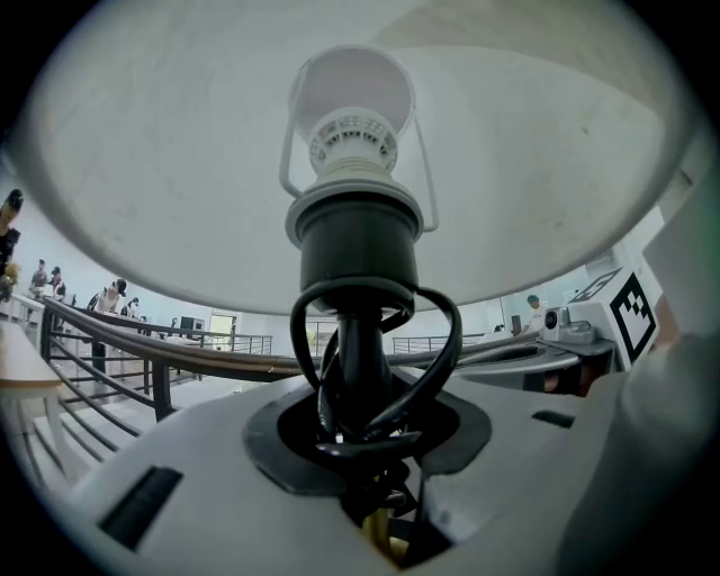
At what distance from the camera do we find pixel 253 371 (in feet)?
1.374

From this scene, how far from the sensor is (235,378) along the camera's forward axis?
409 mm

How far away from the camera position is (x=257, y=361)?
0.436 metres

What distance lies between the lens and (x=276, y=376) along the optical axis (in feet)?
1.433

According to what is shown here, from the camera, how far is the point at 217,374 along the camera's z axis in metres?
0.392

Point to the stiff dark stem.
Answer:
[358, 339]

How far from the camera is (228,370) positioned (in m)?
0.400
